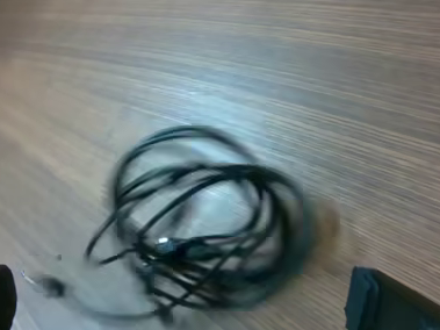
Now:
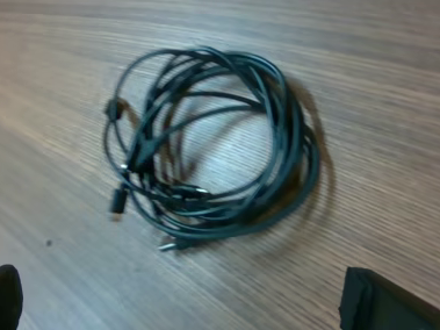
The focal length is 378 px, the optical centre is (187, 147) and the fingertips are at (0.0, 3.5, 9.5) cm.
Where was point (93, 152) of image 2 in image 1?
[104, 180]
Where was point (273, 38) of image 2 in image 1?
[262, 93]
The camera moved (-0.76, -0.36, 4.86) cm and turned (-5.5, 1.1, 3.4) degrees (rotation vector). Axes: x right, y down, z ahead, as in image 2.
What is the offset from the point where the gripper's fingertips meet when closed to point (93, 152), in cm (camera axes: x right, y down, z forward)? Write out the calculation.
Match in image 1: (104, 180)
Lens distortion: small
Corrected for the turn = (104, 180) rotated by (5.5, -1.1, -3.4) degrees = (98, 149)
Parallax in x = 98 - 93 = 5 px, too small to triangulate
Depth: about 32.6 cm
Right of the camera = (x - centre x) * depth / focal length = (93 - 187) * 32.6 / 378 = -8.1 cm
Down from the camera = (y - centre y) * depth / focal length = (152 - 147) * 32.6 / 378 = 0.4 cm
Offset = (right, down, depth) - fingertips = (-8.1, 0.4, 32.6) - (0.0, 3.5, 9.5) = (-8.1, -3.1, 23.1) cm
If I closed now, would that point be between the fingertips? no
